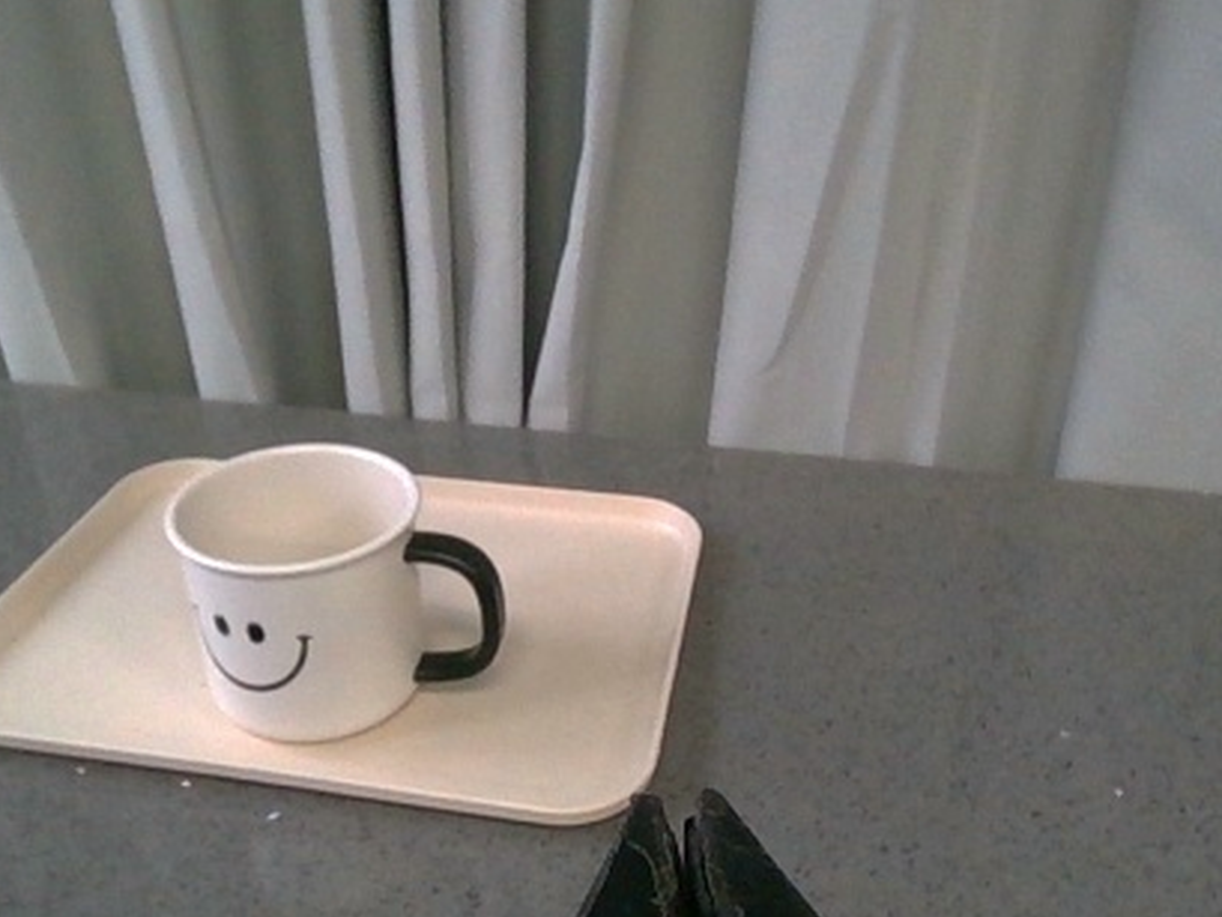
Camera-to-mug @ x=321, y=658 range? (Unit: inches) Digits only. 16.9
Hey, how wide's the mug @ x=321, y=658? (Unit: inches) Digits only. 4.1
